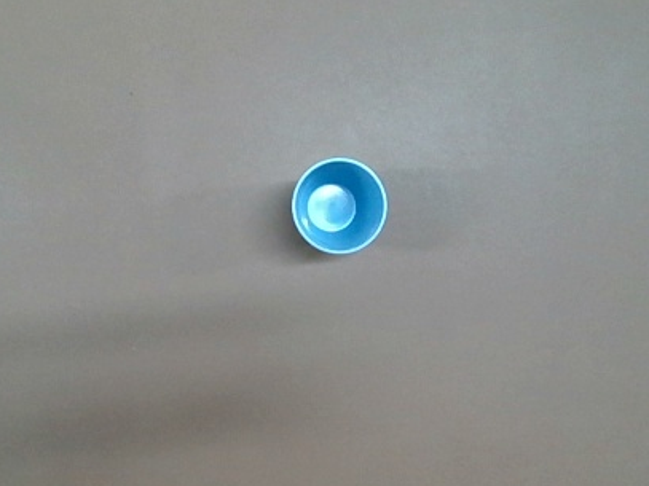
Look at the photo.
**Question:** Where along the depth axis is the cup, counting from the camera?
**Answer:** The cup is at a depth of 602 millimetres.

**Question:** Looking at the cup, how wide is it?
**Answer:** The real-world width of the cup is close to 87 millimetres.

